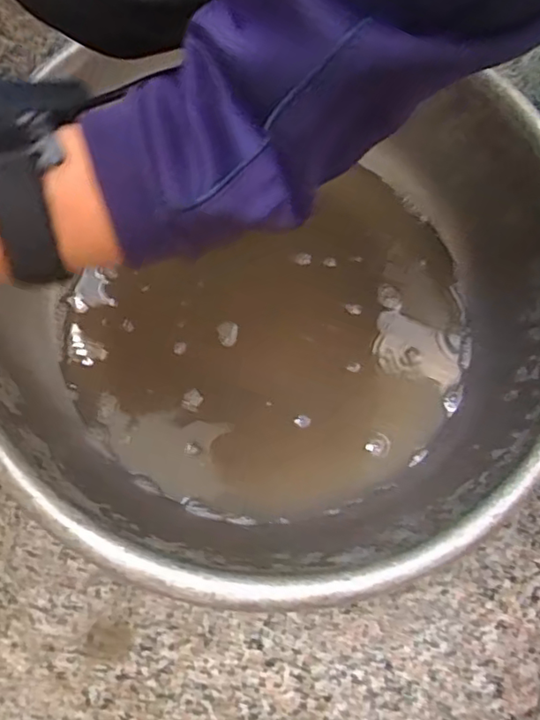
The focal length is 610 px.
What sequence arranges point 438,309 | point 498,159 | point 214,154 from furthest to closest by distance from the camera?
point 438,309
point 498,159
point 214,154

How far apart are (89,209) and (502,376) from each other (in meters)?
0.274

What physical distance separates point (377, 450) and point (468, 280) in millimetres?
137

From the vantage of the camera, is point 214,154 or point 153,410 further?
point 153,410

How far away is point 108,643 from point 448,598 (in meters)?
0.236

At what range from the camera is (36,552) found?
1.380ft

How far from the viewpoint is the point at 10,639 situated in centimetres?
40.6

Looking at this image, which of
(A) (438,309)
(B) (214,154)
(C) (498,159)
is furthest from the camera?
(A) (438,309)

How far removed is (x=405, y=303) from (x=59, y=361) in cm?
24.9

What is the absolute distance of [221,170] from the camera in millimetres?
237

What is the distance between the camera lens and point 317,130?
21.4 centimetres

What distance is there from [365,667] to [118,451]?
222 mm

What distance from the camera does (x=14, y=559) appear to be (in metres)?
0.419

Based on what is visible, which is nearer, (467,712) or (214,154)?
(214,154)

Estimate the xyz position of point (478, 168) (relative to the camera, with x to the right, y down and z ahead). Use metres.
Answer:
(0.140, -0.129, 0.412)

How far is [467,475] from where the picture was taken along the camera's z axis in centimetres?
35.9

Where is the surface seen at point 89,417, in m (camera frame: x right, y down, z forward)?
(-0.123, 0.039, 0.410)

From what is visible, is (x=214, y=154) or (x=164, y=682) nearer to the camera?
(x=214, y=154)

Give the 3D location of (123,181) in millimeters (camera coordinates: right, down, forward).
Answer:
(-60, -74, 250)

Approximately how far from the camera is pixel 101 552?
29.4 cm

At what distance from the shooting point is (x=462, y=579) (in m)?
0.428

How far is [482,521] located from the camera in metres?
0.309

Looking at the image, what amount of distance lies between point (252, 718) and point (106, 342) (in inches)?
10.72
